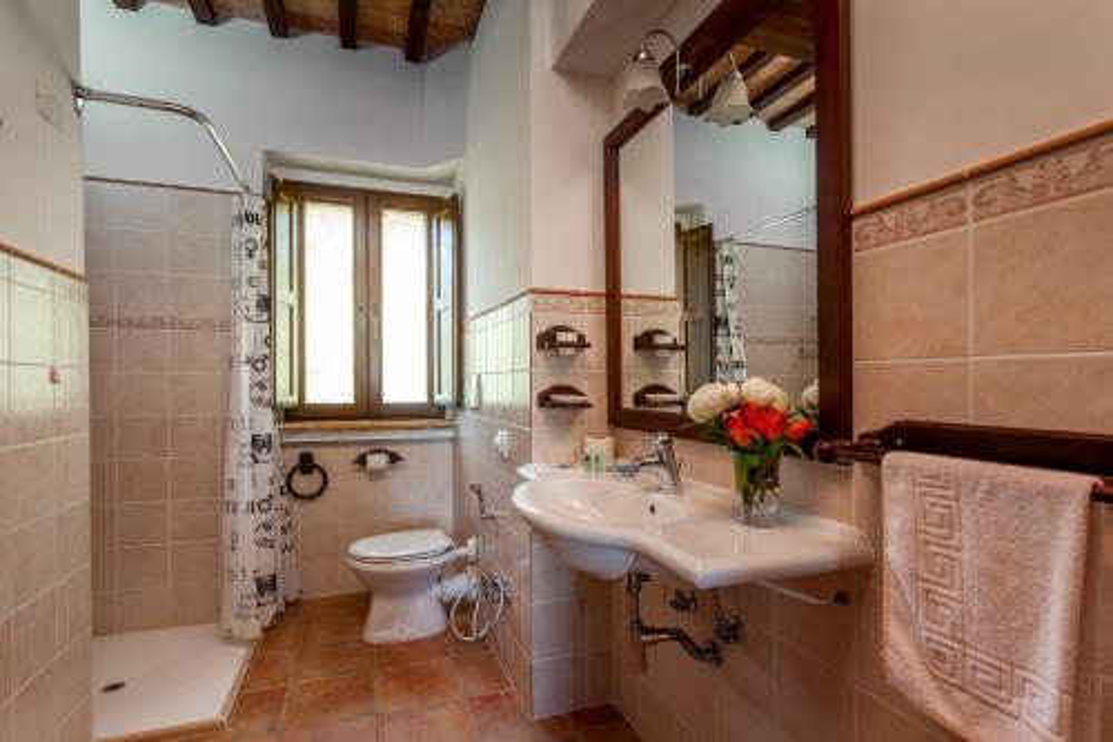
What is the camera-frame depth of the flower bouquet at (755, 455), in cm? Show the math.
Edge pixels: (756, 376), (757, 526)
Physical size parallel to the image plane: about 30.3 cm
Apparent size = sqrt((757 - 756)^2 + (526 - 376)^2) = 150 px
Focal length: about 530 px
Depth = focal length * physical size / apparent size = 530 * 30.3 / 150 = 107.1 cm
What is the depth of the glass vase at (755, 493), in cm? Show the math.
Edge pixels: (755, 454), (755, 526)
Physical size parallel to the image plane: about 14.7 cm
Apparent size = 526 - 454 = 72 px
Depth = focal length * physical size / apparent size = 530 * 14.7 / 72 = 108.2 cm
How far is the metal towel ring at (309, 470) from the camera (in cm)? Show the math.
Edge pixels: (306, 450), (306, 501)
Physical size parallel to the image plane: about 26.0 cm
Apparent size = 501 - 450 = 51 px
Depth = focal length * physical size / apparent size = 530 * 26.0 / 51 = 270.2 cm
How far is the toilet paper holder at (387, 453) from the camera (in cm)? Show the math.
Edge pixels: (353, 460), (402, 457)
Physical size parallel to the image plane: about 26.7 cm
Apparent size = sqrt((402 - 353)^2 + (460 - 457)^2) = 49 px
Depth = focal length * physical size / apparent size = 530 * 26.7 / 49 = 288.8 cm
